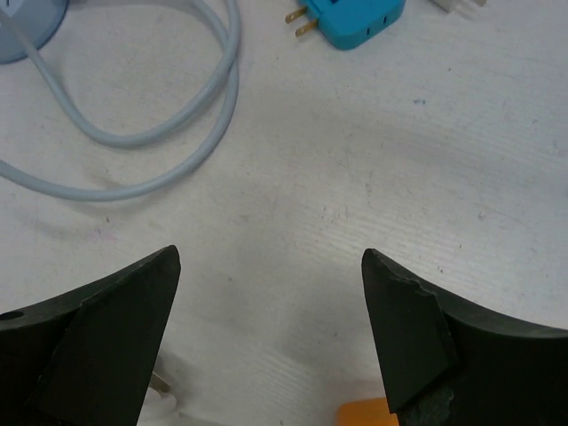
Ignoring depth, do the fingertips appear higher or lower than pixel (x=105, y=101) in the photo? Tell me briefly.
The fingertips are lower in the photo.
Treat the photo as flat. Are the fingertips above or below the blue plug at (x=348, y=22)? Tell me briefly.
In the photo, the fingertips are below the blue plug at (x=348, y=22).
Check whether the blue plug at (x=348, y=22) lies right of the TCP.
yes
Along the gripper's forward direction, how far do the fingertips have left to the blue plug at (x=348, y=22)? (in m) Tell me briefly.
The approach-axis offset between the TCP and the blue plug at (x=348, y=22) is 0.146 m.
